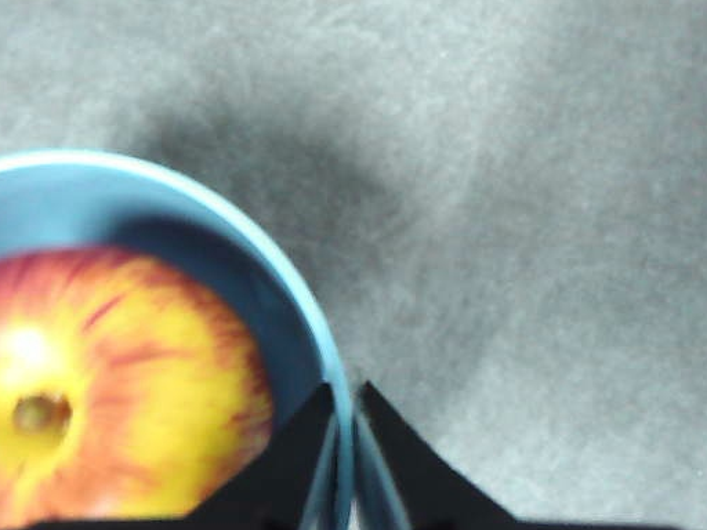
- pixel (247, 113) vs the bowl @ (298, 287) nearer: the bowl @ (298, 287)
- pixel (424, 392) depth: 6.6 in
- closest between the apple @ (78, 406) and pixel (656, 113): the apple @ (78, 406)
